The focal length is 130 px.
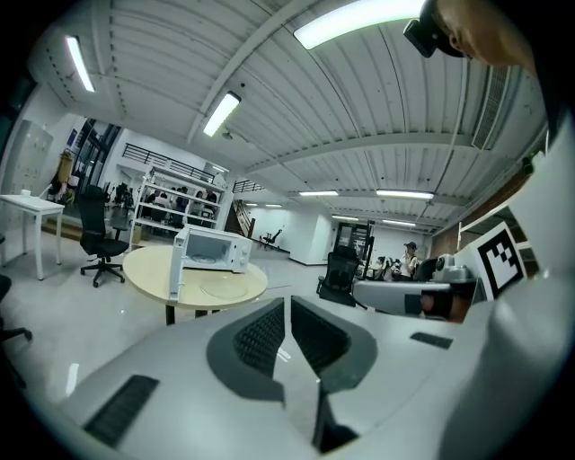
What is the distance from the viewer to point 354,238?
509.1cm

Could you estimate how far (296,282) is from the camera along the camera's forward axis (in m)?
3.269

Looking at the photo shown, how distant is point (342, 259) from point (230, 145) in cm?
345.5

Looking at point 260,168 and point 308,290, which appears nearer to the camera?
point 308,290

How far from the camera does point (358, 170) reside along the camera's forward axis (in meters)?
2.712

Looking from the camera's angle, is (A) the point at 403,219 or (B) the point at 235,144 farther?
(A) the point at 403,219

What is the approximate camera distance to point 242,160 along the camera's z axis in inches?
139.97

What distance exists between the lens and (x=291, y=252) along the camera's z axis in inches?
222.80

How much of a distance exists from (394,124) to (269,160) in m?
2.811

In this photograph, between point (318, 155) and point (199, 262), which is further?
point (318, 155)

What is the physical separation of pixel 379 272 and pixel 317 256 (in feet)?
8.210

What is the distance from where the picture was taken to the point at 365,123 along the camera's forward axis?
1478 mm

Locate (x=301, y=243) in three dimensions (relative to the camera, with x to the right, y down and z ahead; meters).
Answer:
(0.601, 0.555, 5.430)

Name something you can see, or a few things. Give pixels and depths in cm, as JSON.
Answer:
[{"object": "plate", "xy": [223, 288], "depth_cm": 63.8}]

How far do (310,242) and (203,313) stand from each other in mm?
4741

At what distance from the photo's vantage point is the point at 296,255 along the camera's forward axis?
216.71 inches

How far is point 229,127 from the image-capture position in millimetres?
2104

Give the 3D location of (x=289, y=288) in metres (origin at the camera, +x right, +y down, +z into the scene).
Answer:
(0.069, 1.257, 2.772)
